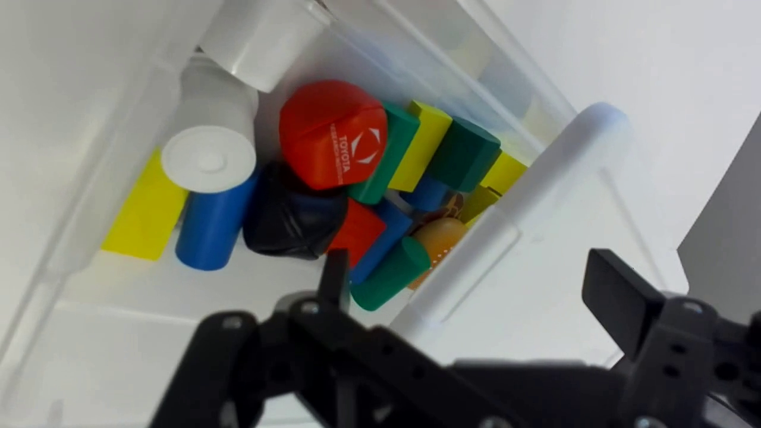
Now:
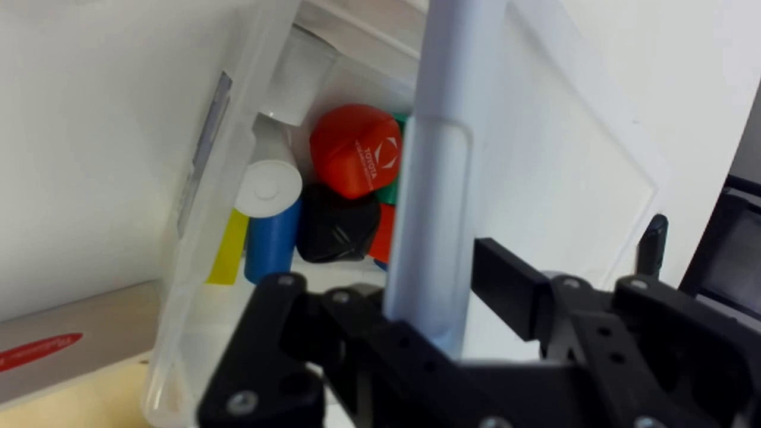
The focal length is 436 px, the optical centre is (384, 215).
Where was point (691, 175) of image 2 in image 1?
hidden
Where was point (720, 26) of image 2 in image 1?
[666, 162]
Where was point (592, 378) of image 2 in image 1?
on the gripper
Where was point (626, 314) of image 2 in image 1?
on the gripper
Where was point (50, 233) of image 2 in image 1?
out of view
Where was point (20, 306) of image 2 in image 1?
out of view
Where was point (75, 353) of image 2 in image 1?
out of view
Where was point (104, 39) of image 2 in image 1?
out of view
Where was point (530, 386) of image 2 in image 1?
on the gripper
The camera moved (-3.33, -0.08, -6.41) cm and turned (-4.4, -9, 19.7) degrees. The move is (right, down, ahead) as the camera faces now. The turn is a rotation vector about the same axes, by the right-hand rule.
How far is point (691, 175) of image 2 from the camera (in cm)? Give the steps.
In image 1: hidden, so can't triangulate
Depth ~ 71.5 cm
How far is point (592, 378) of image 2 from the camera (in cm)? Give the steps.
In image 1: it moves with the camera, so can't triangulate
Depth ~ 8.2 cm
